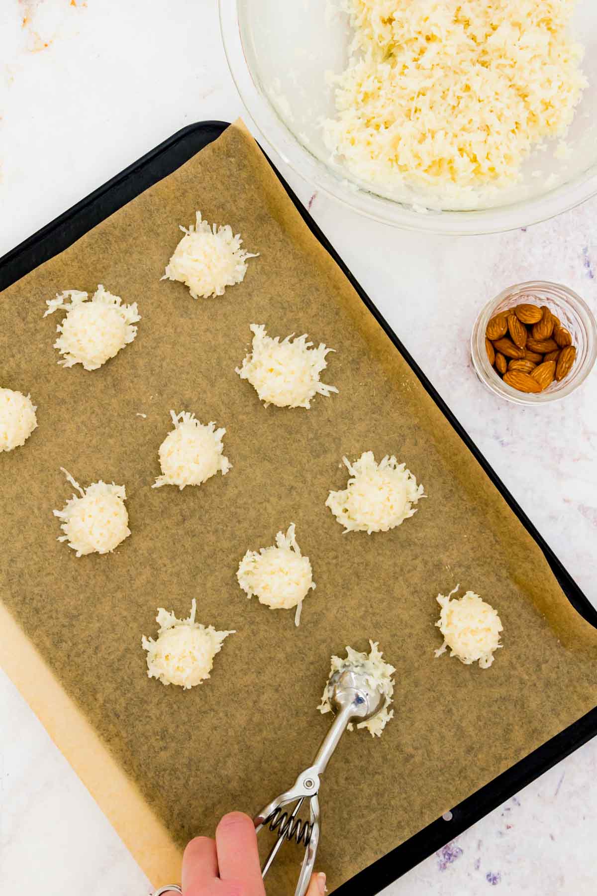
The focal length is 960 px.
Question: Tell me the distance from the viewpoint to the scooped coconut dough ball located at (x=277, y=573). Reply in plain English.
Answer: Somewhere near 54.5 centimeters.

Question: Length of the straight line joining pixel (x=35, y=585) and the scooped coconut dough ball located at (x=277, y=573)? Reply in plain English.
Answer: 14.2 centimeters

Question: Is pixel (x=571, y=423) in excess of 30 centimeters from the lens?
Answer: yes

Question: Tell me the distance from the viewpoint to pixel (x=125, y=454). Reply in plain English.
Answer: I'd estimate 56.7 centimeters.

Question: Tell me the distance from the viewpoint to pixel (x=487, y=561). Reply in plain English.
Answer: Somewhere near 56.5 centimeters.

